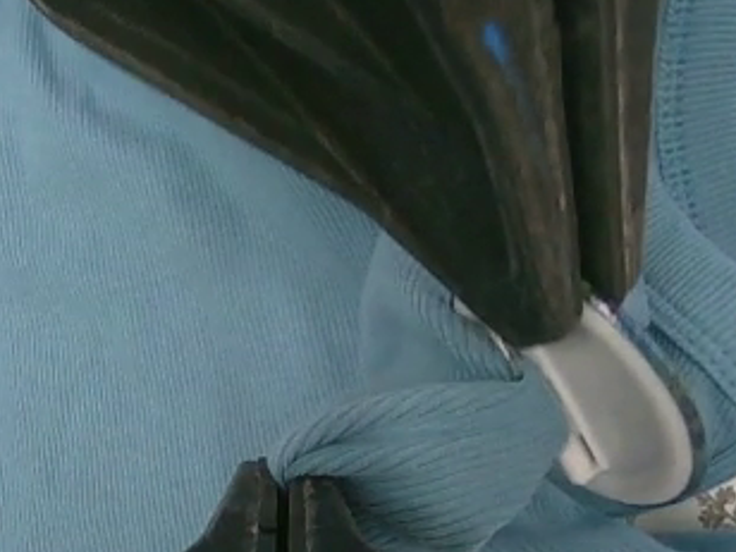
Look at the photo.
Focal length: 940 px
Prompt: Which of these two is further from the camera: the garment seen at <106, 307>, the brooch seen at <617, 409>?
Response: The garment

Prompt: Which of these two is further from the camera: the surface at <103, 378>, the surface at <536, 151>?
Response: The surface at <103, 378>

Prompt: Which of these two is further from the camera: the surface at <488, 366>, the surface at <667, 75>?
Response: The surface at <667, 75>

Prompt: Which of these two is further from the camera: the surface at <125, 92>, the surface at <677, 154>?
Response: The surface at <125, 92>

Prompt: What's the distance to the surface at <302, 51> from the camera position (inches)? A rough figure will do.
Response: Approximately 4 inches

Prompt: Give the 3D distance separating the surface at <488, 366> and the surface at <677, 154>. Use inches. A rough figure will do.
Response: Approximately 3 inches

Prompt: Calculate the distance from the brooch seen at <617, 409> to the garment seen at <106, 307>. Use inches. A rough figure will do.
Response: Approximately 6 inches

